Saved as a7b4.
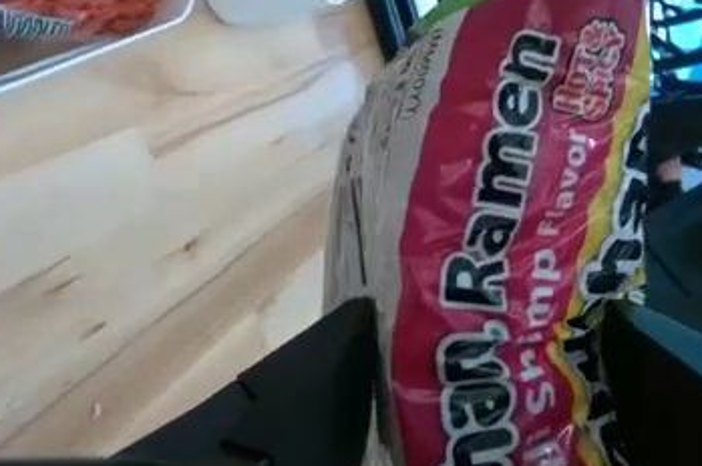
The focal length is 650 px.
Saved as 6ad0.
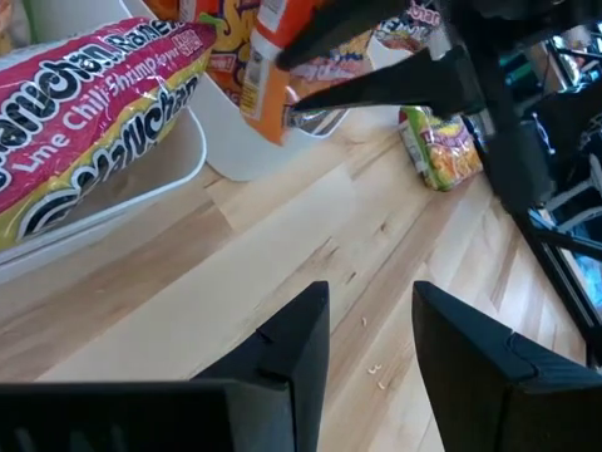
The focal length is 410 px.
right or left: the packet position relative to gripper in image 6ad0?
left

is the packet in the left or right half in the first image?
right

